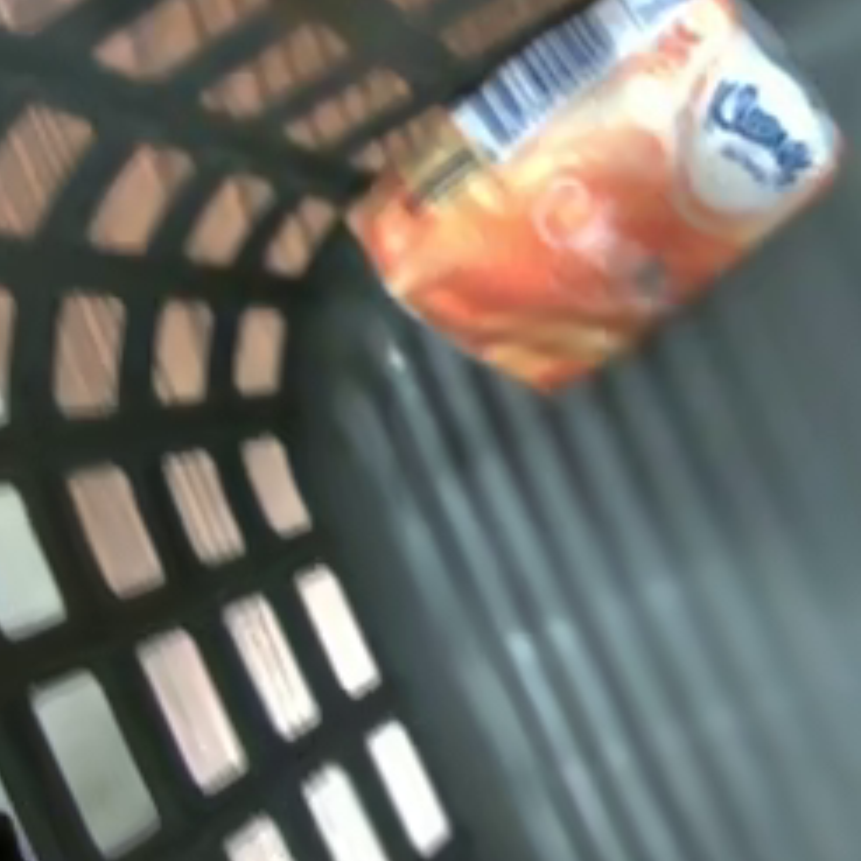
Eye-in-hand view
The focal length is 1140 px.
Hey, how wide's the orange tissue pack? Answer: 5.2 cm.
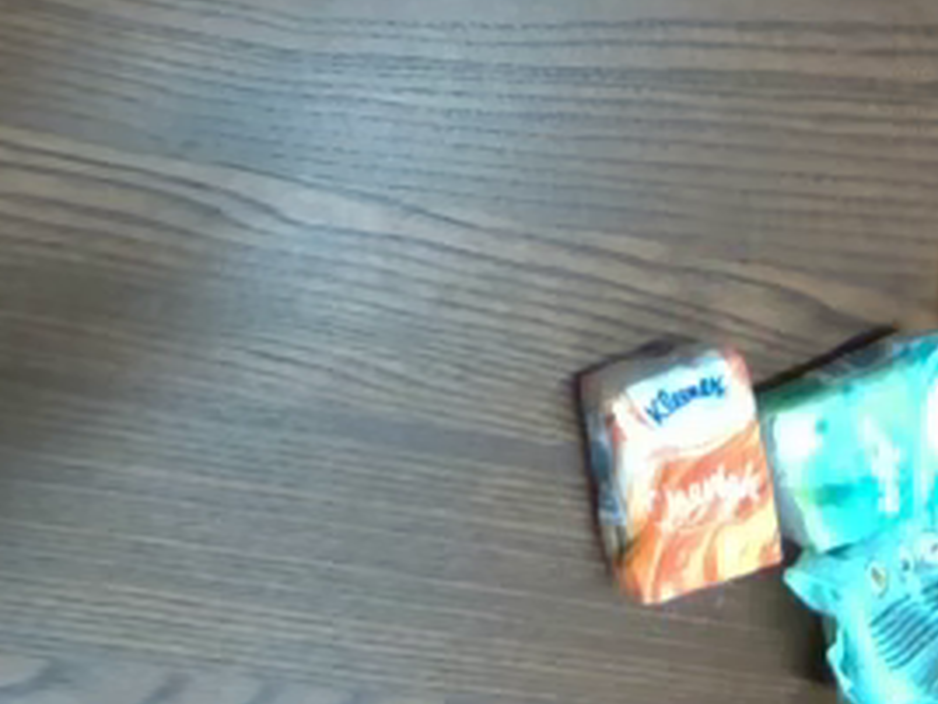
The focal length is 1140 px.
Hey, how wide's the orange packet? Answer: 5.6 cm.
